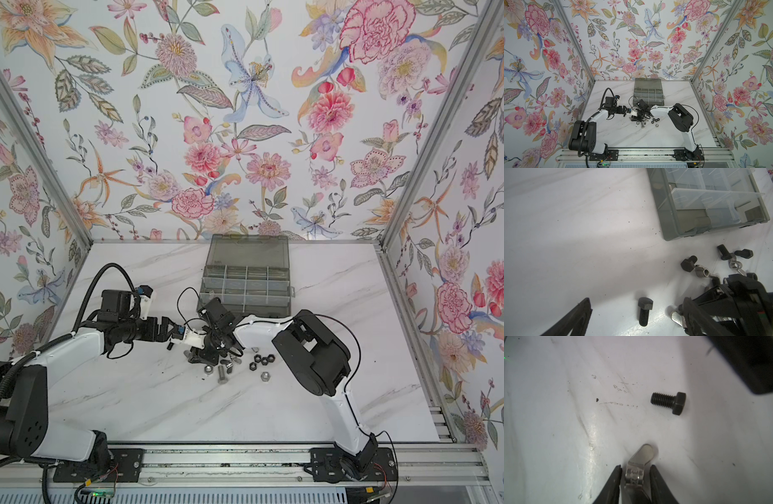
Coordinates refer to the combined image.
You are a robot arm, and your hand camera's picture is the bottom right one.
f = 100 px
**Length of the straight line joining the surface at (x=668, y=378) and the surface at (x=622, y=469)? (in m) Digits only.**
0.115

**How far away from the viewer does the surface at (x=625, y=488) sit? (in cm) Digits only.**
8.9

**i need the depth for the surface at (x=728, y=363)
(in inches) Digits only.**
4.9

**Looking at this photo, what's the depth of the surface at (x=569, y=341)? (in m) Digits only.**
0.145

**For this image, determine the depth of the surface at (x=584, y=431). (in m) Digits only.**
0.113

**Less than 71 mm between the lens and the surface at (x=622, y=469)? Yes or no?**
no

